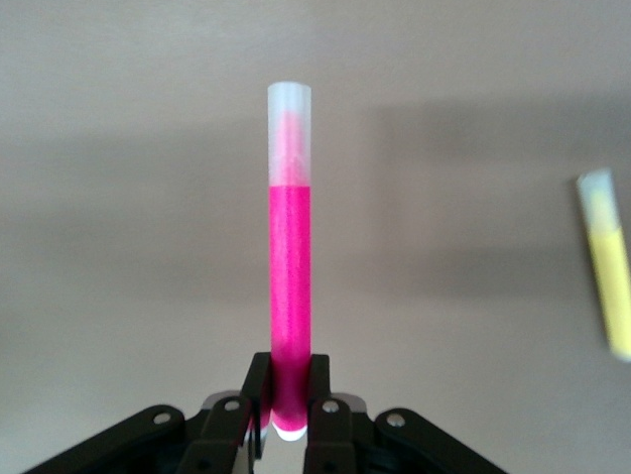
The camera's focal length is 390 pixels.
What distance is there between the yellow pen at (x=611, y=266) and the spot at (x=583, y=390)?
A: 21.5 cm
B: 10.9 cm
C: 15.3 cm
B

Determine whether the yellow pen at (x=611, y=266) is located at a distance greater than 10 cm from the camera.
A: No
B: Yes
B

The spot at (x=312, y=64) or the spot at (x=583, y=390): which one is nearer the camera?
A: the spot at (x=583, y=390)
B: the spot at (x=312, y=64)
B

Can you tell how far the spot at (x=608, y=374) is from the camera?
A: 45.9 cm
B: 9.7 cm
C: 27.4 cm
D: 16.3 cm
C

What's the camera-distance offset of the spot at (x=330, y=163) beyond the spot at (x=329, y=436)?
A: 21.9 cm
B: 14.4 cm
B

What distance is the spot at (x=460, y=358) from the camera at?
A: 28.9 cm
B: 12.2 cm
C: 18.8 cm
D: 8.0 cm
A

Quick one: depth of the spot at (x=493, y=360)?
A: 28.5 cm
B: 80.7 cm
C: 47.9 cm
D: 16.9 cm
A

